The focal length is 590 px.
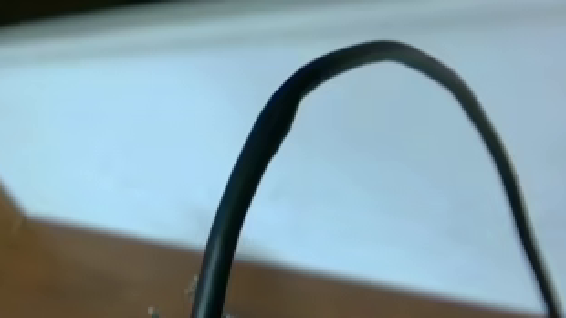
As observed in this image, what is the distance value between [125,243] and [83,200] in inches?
4.01

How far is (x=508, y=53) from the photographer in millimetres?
449

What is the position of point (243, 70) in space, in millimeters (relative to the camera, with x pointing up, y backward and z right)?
(85, -571, -39)

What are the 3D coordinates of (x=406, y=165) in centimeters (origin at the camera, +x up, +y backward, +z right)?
(-0.6, -57.2, 11.1)

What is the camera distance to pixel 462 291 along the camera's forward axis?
679 mm

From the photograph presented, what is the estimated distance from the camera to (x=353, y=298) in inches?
28.96

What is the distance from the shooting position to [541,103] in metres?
0.469

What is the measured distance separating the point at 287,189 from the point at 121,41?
0.246 m

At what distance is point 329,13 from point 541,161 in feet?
0.677

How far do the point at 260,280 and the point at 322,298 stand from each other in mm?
95

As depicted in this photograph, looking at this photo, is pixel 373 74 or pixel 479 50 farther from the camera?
pixel 373 74

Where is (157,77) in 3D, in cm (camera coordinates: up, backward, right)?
(8.8, -63.2, -13.7)

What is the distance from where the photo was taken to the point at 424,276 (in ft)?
2.259

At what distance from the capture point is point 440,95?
19.68 inches

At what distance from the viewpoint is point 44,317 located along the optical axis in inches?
34.67

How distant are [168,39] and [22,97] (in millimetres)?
326

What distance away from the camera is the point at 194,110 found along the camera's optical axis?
64.8cm

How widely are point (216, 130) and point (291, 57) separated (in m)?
0.158

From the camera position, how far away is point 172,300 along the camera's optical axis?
32.39 inches

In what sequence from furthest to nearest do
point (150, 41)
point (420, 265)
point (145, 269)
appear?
point (145, 269) → point (420, 265) → point (150, 41)

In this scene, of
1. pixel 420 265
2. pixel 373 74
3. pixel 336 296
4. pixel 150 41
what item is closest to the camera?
pixel 373 74

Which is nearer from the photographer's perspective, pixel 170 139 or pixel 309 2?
pixel 309 2
